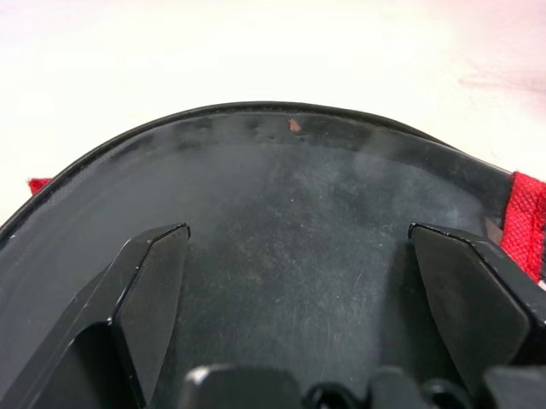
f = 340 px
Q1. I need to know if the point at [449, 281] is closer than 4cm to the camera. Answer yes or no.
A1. No.

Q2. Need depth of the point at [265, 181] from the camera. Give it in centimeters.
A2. 12.6cm.

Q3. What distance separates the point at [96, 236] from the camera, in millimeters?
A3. 109mm.

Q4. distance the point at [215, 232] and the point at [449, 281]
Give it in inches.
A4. 2.8in.

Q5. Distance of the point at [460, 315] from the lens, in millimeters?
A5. 77mm.

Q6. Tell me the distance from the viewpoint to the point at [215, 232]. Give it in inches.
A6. 4.4in.

